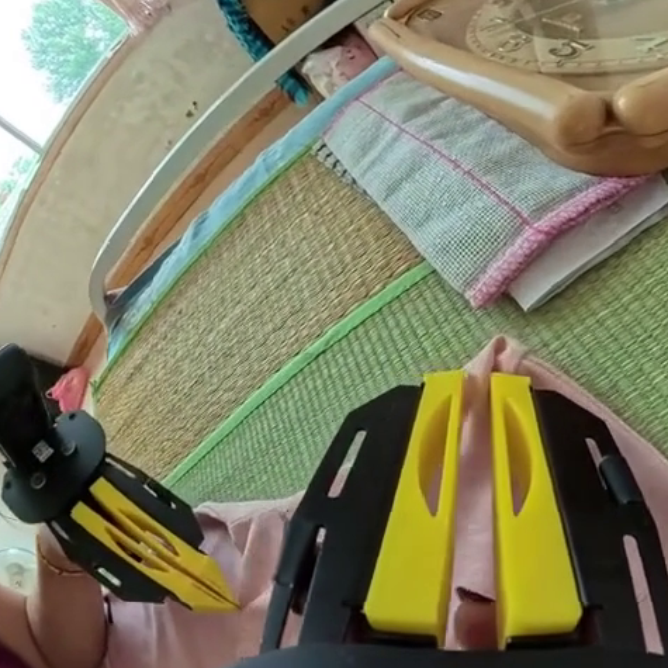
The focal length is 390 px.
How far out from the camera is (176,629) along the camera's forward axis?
0.322m

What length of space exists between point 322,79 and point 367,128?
5.108 ft

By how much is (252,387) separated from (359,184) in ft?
0.683

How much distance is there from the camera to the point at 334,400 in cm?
28.6

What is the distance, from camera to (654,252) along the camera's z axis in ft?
0.545

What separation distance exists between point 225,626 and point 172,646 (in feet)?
0.361

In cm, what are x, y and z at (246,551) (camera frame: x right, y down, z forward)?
(-7.5, 15.8, 27.6)

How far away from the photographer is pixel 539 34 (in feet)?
0.807

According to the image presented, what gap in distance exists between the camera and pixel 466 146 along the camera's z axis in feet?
0.891

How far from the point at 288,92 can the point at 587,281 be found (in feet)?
6.854

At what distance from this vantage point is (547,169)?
221 mm

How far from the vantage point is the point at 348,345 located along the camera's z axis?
0.296 m

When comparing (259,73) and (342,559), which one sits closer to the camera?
(342,559)

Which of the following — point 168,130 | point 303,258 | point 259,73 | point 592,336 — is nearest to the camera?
point 592,336

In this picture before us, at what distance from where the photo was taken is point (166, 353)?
0.515 metres

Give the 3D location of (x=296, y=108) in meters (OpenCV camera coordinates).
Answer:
(-0.294, -1.280, 2.166)

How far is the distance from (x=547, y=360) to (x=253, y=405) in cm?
24.6

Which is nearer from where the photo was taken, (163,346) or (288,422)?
(288,422)

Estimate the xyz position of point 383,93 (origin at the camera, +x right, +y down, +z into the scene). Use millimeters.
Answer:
(35, -259, 392)

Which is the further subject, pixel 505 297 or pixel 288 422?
pixel 288 422

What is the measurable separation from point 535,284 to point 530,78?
0.394 ft

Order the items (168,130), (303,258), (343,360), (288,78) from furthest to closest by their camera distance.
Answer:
(168,130) → (288,78) → (303,258) → (343,360)

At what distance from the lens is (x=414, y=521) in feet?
0.231
